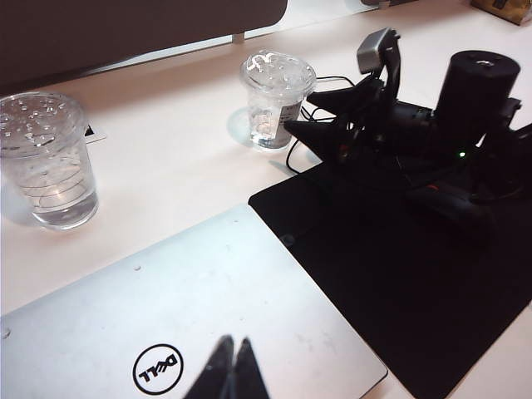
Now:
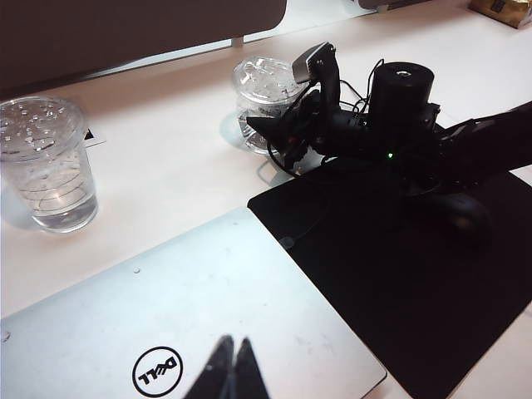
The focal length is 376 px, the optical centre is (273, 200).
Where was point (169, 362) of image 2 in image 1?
[169, 360]
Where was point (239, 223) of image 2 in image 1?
[240, 220]
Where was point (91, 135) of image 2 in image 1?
[91, 132]
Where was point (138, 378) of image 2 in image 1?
[138, 376]
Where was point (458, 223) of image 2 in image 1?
[459, 221]
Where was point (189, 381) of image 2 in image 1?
[189, 379]
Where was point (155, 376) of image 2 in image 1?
[155, 374]
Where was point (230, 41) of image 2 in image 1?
[231, 37]
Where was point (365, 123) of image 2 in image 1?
moved
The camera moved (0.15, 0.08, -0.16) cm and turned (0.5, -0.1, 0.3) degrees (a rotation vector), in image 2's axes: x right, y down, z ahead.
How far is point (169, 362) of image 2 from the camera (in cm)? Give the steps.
Same point in image 1: (169, 360)
Lens distortion: small
Without the rotation = (169, 360) rotated by (-0.5, 0.1, -0.3) degrees = (170, 364)
Shift in y = 364 − 362 = 2 px, too small to triangulate
Depth ≈ 32.0 cm
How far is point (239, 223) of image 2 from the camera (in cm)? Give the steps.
Same point in image 1: (240, 220)
Lens distortion: small
Without the rotation = (240, 220) rotated by (-0.5, 0.1, -0.3) degrees = (241, 223)
Shift in x = 241 − 239 = 2 px, too small to triangulate
Depth ≈ 42.5 cm
